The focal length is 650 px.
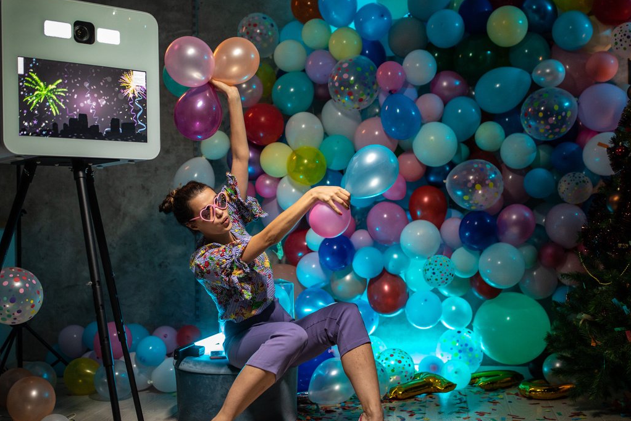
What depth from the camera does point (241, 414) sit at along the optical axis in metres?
2.61

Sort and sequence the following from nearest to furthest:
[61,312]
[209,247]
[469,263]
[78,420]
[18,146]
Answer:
[18,146]
[209,247]
[78,420]
[469,263]
[61,312]

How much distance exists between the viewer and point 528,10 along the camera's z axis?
331cm

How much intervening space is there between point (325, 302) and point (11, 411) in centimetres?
154

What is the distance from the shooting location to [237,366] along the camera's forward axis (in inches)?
99.8

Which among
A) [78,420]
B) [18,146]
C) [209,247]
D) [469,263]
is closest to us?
[18,146]

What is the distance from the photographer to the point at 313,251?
11.7ft

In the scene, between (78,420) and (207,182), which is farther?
(207,182)

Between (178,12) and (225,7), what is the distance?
0.99 ft

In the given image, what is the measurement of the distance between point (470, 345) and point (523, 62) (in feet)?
4.84

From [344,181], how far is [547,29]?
4.75ft

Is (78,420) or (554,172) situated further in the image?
(554,172)

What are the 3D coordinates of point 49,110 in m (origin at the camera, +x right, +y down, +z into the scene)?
(-0.83, -0.31, 2.02)

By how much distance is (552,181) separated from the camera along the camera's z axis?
3.32 m

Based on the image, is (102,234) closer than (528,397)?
Yes

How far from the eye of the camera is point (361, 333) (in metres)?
2.36

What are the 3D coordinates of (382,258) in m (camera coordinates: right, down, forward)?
(0.36, 0.26, 3.45)

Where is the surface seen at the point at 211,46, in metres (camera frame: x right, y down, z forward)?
(-0.63, -1.00, 3.97)

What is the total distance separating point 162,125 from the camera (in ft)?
13.1

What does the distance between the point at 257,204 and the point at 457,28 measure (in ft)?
4.71

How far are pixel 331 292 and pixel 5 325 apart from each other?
79.7 inches

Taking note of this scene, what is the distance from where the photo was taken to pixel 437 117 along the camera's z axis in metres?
3.42

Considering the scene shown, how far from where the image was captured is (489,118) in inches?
139
